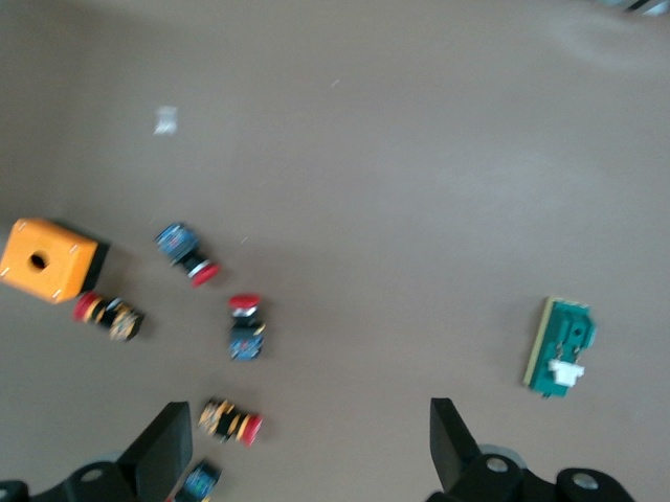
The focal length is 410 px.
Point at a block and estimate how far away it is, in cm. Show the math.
Position in the image: (49, 261)
Opposite edges: (37, 296), (65, 228)
Apparent span = sqrt((65 - 37)**2 + (296 - 228)**2) = 74 px
True span ~ 8.5 cm
Distance from the camera = focal length * true span / apparent span = 410 * 8.5 / 74 = 47.1 cm
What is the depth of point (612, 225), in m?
0.508
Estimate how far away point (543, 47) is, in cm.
48.3
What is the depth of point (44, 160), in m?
0.511
